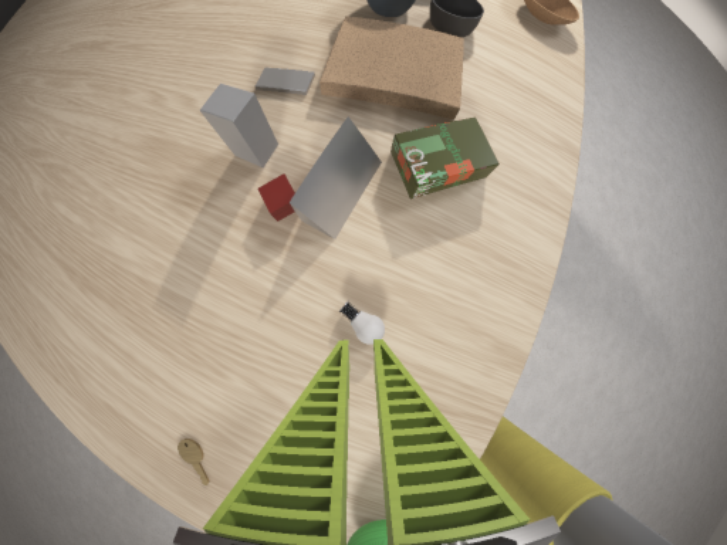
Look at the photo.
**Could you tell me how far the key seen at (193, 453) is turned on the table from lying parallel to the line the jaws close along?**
about 82 degrees

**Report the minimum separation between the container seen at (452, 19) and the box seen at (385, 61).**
about 19 mm

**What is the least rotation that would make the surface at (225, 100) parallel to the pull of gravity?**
about 90 degrees

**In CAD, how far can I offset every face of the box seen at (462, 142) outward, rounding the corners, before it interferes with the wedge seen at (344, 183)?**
about 10 mm

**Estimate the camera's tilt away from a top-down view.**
about 6 degrees

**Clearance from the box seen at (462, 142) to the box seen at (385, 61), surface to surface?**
about 16 mm

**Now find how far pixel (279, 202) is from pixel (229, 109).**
about 75 mm

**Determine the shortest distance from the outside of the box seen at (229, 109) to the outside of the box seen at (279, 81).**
about 48 mm

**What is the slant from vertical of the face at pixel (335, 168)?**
about 34 degrees

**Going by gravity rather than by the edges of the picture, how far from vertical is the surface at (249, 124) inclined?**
about 0 degrees

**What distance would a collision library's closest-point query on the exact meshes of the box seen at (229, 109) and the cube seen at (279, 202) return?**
about 26 mm

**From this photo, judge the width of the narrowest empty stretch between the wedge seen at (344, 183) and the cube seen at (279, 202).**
about 5 mm

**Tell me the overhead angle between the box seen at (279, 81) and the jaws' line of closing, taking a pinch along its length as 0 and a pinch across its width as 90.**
about 15 degrees

